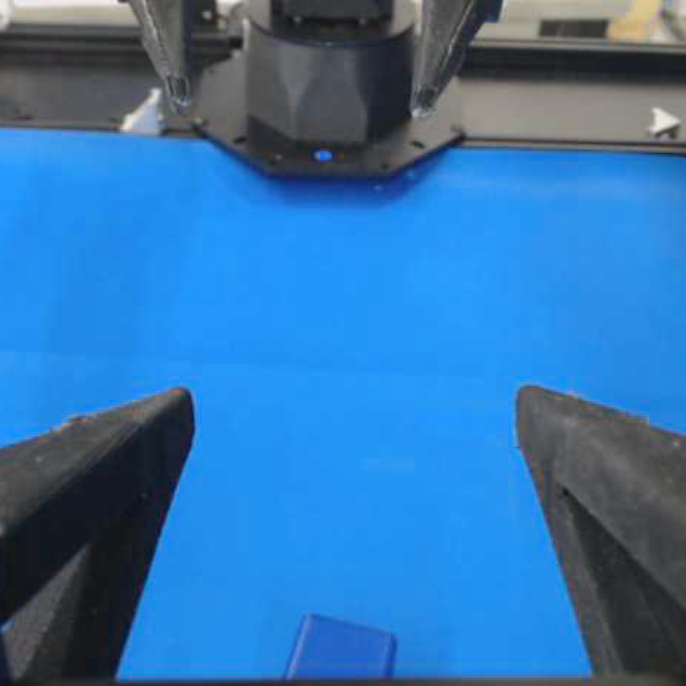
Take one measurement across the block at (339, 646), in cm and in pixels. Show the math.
True size ≈ 4.0 cm
Endpoints: (294, 646), (397, 646)
Size in pixels = 397 - 294 = 103 px
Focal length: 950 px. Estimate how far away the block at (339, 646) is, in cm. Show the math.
Depth = focal length · true size / size in pixels = 950 · 4.0 / 103 = 36.9 cm
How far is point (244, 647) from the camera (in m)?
0.42
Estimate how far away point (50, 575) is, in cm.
10.7
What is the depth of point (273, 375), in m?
0.54
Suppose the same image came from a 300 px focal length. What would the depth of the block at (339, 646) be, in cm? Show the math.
Depth = focal length · true size / size in pixels = 300 · 4.0 / 103 = 11.7 cm
